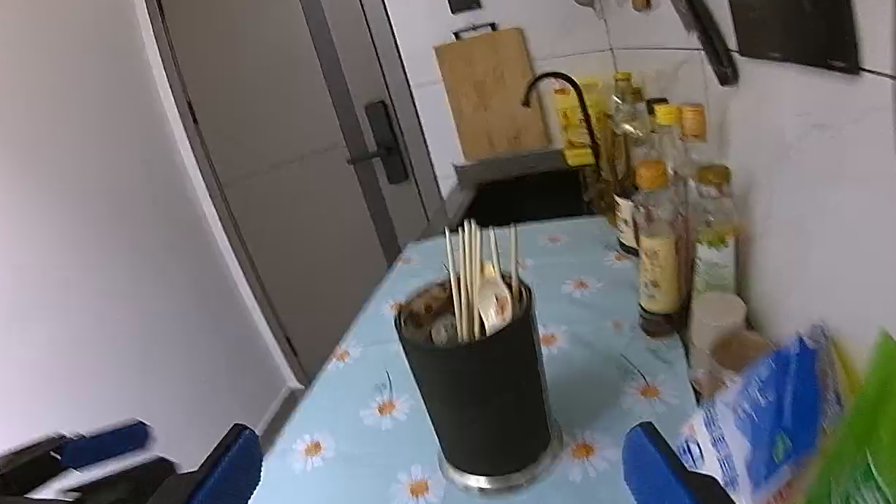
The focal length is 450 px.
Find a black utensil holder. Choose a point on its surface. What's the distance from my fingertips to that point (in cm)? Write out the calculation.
Where the fingertips would meet: at (442, 428), depth ≈ 12.9 cm
Black utensil holder: at (487, 402), depth ≈ 32.3 cm
Forward = object depth − fingertip depth = 32.3 − 12.9 = 19.4 cm
Right of the fingertips ≈ 3.4 cm
Down from the fingertips ≈ 3.5 cm
Straight-line distance = √(forward² + right² + down²) = √(19.4² + 3.4² + 3.5²) = 20.0 cm
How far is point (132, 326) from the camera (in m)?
1.291
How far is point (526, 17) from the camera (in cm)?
104.2
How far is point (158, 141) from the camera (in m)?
1.401
